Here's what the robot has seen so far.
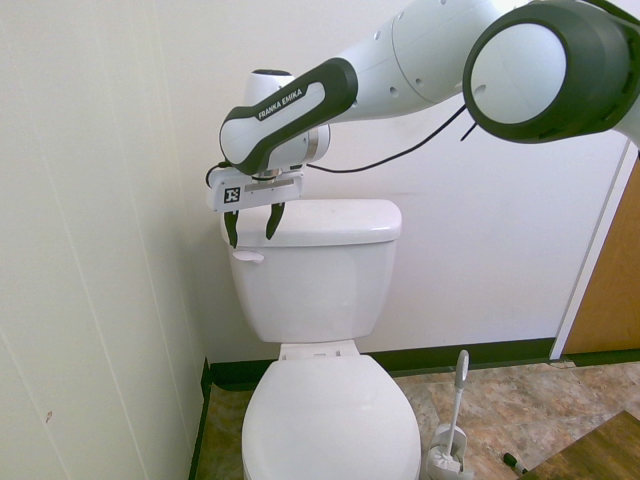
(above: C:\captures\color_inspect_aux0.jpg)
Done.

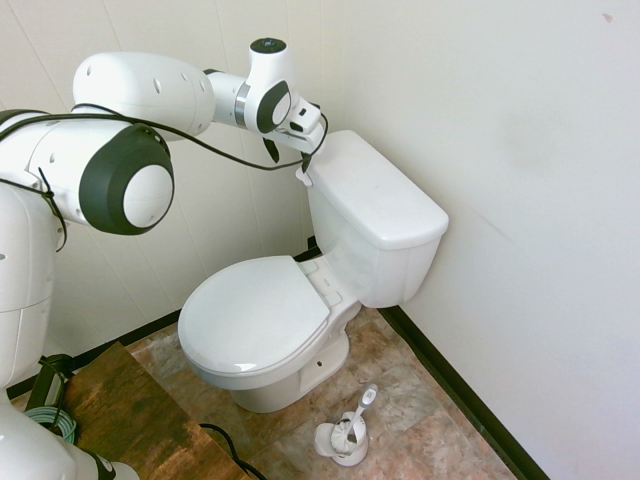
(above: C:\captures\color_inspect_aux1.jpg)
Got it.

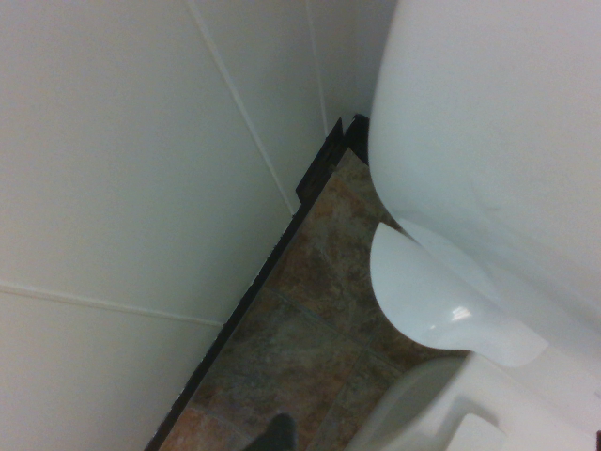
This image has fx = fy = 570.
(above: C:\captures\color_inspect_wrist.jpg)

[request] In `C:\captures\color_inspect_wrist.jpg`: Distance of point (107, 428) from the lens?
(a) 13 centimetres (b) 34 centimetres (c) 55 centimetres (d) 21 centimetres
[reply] c
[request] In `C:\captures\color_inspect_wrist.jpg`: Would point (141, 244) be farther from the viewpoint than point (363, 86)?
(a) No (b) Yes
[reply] a
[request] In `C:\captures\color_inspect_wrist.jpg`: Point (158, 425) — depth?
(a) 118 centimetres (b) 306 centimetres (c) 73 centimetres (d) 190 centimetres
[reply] c
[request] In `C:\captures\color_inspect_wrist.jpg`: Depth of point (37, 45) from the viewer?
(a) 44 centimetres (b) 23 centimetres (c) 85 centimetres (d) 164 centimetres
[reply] b
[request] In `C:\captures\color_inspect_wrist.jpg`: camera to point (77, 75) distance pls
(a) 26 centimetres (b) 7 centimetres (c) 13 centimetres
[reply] a
